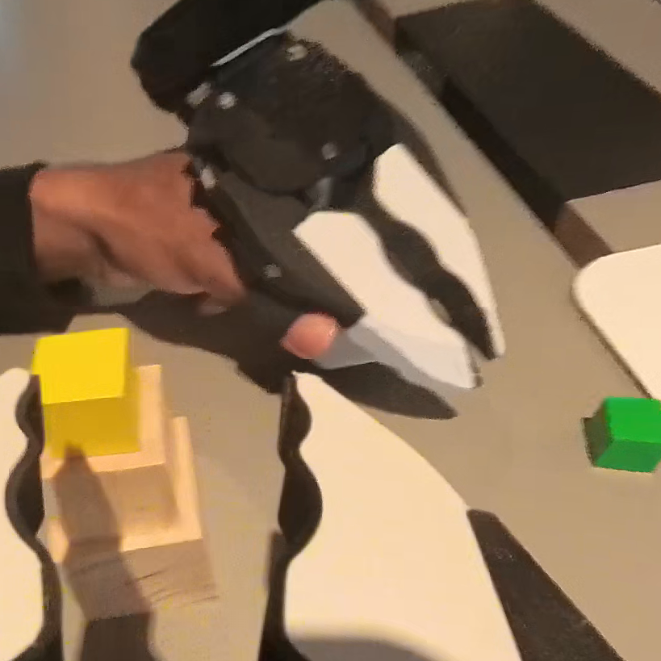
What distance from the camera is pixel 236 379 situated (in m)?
0.310

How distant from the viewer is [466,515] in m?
0.093

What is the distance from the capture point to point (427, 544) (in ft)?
0.281

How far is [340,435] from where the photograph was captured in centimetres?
10.6

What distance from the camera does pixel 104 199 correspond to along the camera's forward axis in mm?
279

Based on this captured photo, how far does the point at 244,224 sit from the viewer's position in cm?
23.8
